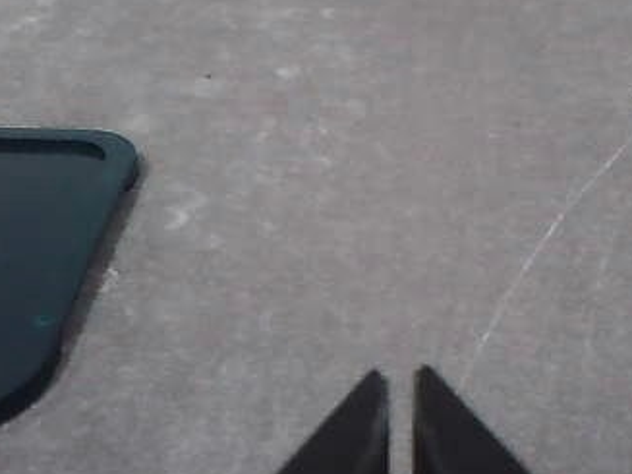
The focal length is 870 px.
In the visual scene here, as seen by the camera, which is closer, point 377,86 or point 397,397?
point 397,397

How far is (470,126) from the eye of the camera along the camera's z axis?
16.56 inches

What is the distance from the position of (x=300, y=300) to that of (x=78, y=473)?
95 mm

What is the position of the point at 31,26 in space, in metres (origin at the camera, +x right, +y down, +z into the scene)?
(-0.159, -0.119, 0.504)

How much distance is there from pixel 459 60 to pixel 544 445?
0.272 metres

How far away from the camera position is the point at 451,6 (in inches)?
21.46

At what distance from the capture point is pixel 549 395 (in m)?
0.280

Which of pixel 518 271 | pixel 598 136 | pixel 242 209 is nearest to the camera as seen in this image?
pixel 518 271

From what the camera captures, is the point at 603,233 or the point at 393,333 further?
the point at 603,233

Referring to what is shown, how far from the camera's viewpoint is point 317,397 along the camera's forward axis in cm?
28.0

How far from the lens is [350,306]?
0.315 m

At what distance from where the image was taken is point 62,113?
42.5cm

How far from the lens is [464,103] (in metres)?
0.441

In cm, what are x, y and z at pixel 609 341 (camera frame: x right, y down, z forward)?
(10.3, 3.7, 30.0)

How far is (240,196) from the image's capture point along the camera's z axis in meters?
0.370

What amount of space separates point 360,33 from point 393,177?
0.156 meters

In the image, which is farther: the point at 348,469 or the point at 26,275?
the point at 26,275

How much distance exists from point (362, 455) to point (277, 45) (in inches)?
16.38

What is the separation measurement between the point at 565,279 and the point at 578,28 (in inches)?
9.90

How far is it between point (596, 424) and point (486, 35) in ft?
0.982

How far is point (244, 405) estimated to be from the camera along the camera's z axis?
27.8 centimetres

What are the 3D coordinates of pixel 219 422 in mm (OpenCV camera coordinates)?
(-29, 56, 273)

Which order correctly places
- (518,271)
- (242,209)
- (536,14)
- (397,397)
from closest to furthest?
(397,397) → (518,271) → (242,209) → (536,14)
